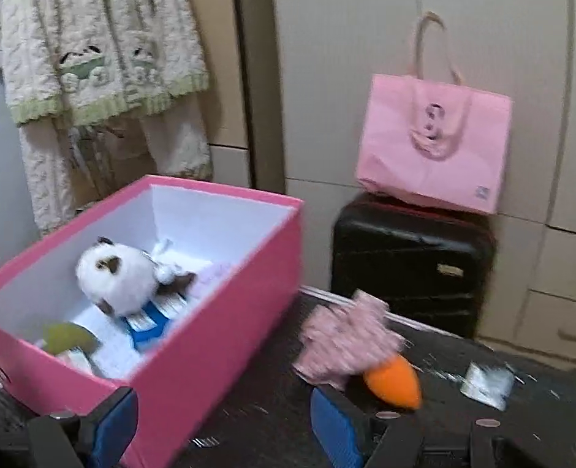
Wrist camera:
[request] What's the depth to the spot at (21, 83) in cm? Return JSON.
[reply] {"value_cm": 87.9}
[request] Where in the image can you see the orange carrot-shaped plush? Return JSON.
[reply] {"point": [396, 381]}
